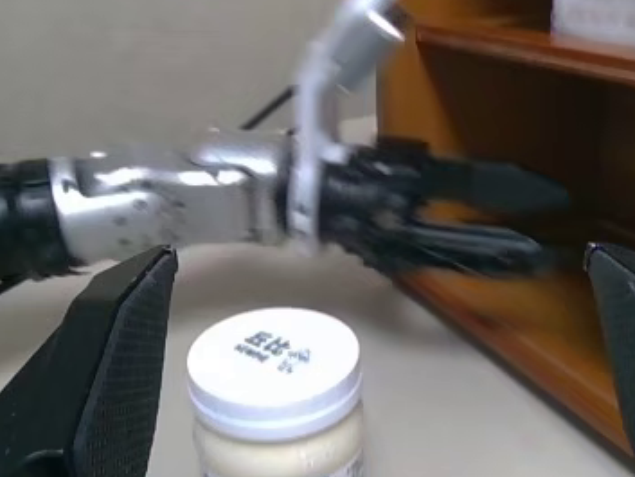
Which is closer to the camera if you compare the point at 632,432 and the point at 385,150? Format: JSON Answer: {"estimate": "point at 632,432"}
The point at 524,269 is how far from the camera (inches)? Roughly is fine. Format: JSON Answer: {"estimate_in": 12}
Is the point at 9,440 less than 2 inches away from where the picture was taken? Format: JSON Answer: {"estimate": false}
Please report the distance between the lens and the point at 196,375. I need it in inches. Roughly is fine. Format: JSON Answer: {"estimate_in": 9}
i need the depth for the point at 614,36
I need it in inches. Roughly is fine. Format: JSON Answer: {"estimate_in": 12}
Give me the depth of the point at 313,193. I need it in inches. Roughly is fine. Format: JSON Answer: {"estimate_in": 13}
